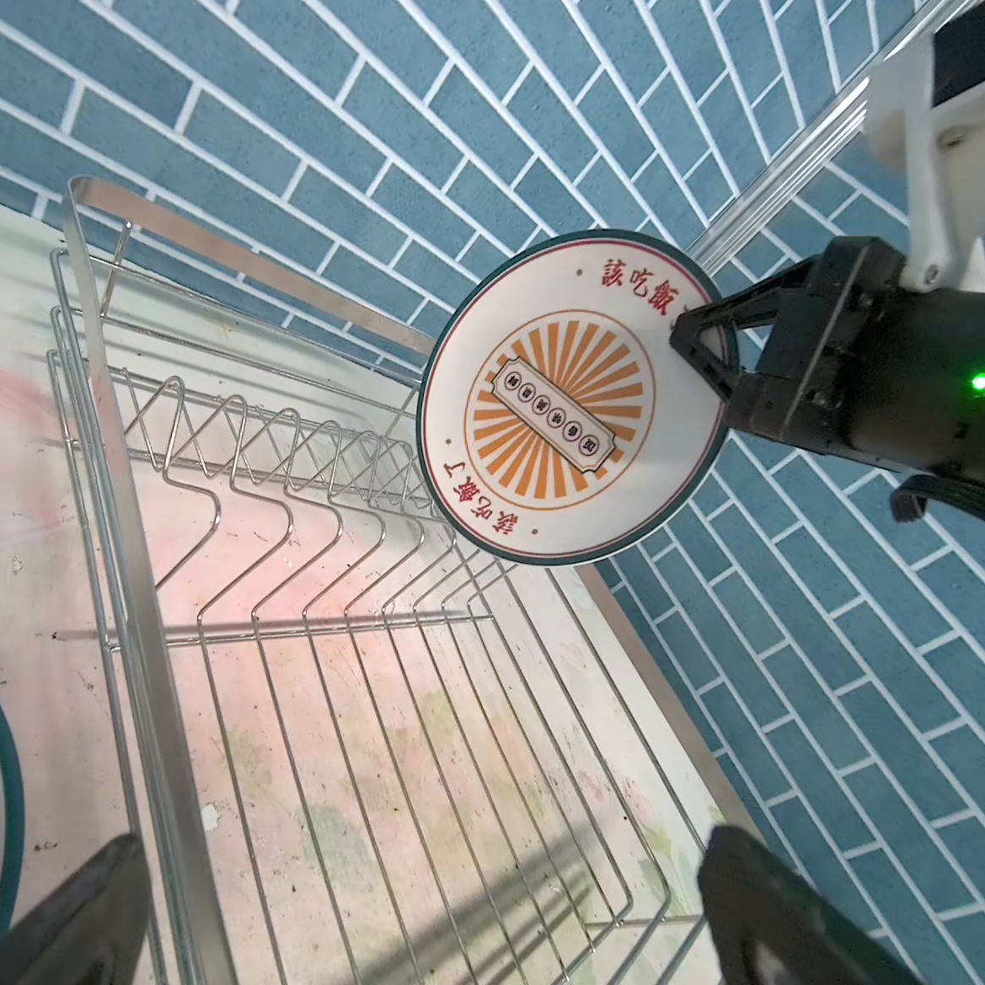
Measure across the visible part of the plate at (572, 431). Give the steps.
Physical span: about 16.6 cm
Opposite edges: (557, 238), (581, 561)
Span in the image = sqrt((581 - 557)^2 + (561 - 238)^2) = 324 px
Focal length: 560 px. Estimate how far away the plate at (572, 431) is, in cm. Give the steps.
Depth = focal length * physical span / span in the image = 560 * 16.6 / 324 = 28.7 cm
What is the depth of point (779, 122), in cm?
62.7
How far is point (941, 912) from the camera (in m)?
0.522
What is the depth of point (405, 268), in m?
0.585
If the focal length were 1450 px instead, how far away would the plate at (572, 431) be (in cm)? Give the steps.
Depth = focal length * physical span / span in the image = 1450 * 16.6 / 324 = 74.3 cm
